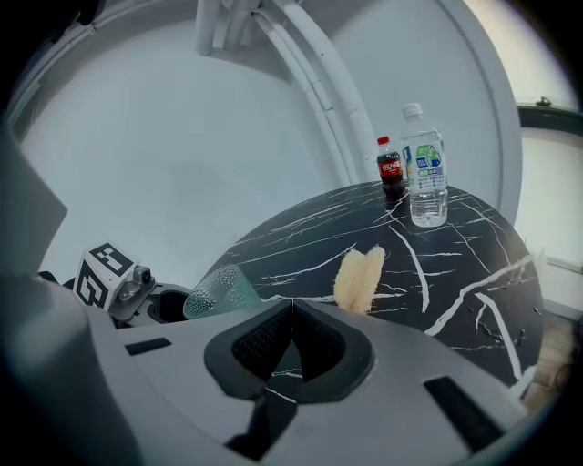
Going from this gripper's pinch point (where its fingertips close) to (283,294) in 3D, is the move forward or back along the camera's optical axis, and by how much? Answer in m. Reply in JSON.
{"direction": "forward", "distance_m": 0.107}

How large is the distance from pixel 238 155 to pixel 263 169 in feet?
0.55

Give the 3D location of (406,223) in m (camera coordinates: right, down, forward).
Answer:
(0.218, -0.018, 0.219)

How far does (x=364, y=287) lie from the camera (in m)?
0.14

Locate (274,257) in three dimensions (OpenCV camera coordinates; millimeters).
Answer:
(-45, 60, 333)

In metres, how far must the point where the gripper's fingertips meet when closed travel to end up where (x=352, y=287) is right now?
0.09

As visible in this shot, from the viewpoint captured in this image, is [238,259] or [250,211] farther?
[250,211]

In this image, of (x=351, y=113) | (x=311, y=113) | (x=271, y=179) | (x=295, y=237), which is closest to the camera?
(x=295, y=237)

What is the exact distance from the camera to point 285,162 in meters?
0.82

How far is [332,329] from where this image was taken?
6.6cm

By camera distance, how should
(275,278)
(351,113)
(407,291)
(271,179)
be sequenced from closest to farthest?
(407,291), (275,278), (351,113), (271,179)

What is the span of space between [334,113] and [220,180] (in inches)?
26.08

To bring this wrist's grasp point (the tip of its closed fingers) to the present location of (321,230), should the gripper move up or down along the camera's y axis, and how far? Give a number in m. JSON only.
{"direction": "up", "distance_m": 0.058}

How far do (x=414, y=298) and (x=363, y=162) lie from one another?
0.60 metres

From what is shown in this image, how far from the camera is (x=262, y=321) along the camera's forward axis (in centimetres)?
7.1

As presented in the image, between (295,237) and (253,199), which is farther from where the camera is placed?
(253,199)

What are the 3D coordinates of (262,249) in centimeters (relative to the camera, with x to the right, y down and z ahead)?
(-9.0, 5.1, 40.2)

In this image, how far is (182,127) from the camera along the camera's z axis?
50.7 cm

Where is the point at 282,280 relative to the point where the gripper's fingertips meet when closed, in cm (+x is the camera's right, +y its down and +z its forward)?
(-1.2, 3.5, 13.7)

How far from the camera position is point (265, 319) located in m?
0.07

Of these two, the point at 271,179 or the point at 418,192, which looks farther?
the point at 271,179

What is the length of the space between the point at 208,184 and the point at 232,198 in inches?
6.03

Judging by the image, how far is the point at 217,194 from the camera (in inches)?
26.22

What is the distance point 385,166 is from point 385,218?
141mm

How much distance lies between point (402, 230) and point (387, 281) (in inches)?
4.66

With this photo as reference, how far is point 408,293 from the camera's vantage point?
12.2cm

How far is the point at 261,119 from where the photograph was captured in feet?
2.30
